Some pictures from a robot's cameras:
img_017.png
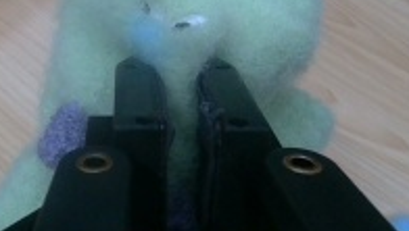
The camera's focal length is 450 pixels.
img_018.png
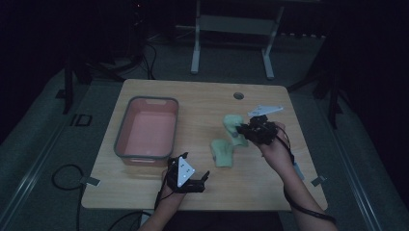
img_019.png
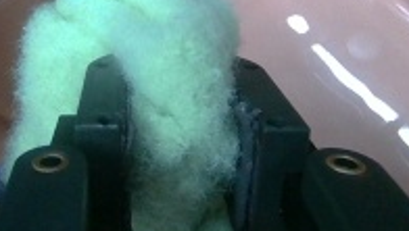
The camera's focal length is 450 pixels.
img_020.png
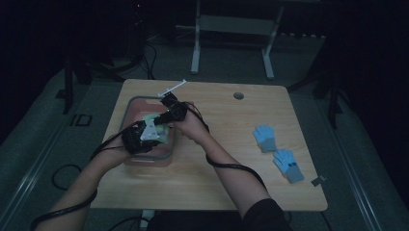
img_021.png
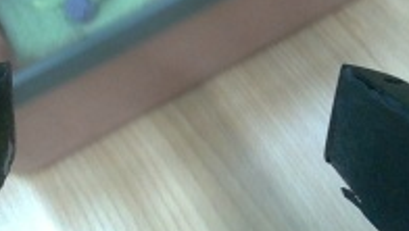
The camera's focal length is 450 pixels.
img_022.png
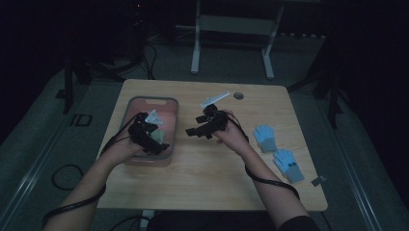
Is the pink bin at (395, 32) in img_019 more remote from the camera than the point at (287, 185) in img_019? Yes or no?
yes
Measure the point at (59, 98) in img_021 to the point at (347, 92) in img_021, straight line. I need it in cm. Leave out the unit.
12.0
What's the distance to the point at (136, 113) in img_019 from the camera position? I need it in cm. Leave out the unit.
8.7
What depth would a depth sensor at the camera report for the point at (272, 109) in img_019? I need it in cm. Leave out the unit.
8.4
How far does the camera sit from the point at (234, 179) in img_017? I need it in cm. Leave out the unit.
7.7
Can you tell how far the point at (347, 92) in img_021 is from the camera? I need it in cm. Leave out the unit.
10.0
